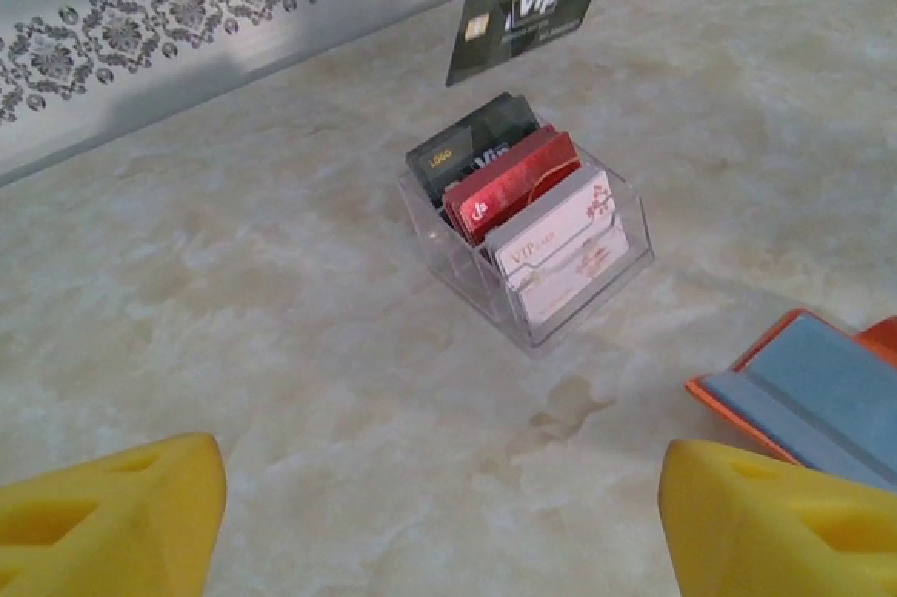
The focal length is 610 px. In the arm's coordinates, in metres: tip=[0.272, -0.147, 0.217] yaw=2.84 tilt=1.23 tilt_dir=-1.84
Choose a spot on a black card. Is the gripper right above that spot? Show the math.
Black card: at (520, 14)
Spot straight below the gripper: below the image
Offset right in the image ≈ 0.031 m
Offset up in the image ≈ 0.202 m
Image right, in the arm's axes = (cos(yaw), sin(yaw)) = (cos(2.84), sin(2.84)) = (-0.955, 0.297)
Image up, in the arm's axes = (-sin(yaw), cos(yaw)) = (-0.297, -0.955)
Move = offset right × image right + offset up × image up = 0.031 × (-0.955, 0.297) + 0.202 × (-0.297, -0.955) = (-0.090, -0.184) m
Goal = tip + move = (0.272, -0.147) + (-0.090, -0.184) = (0.182, -0.331) m
Length of the move = √((-0.090)² + (-0.184)²) = 0.205 m
Lined up (within 0.02 m)? 0.205 ≥ 0.02, so no
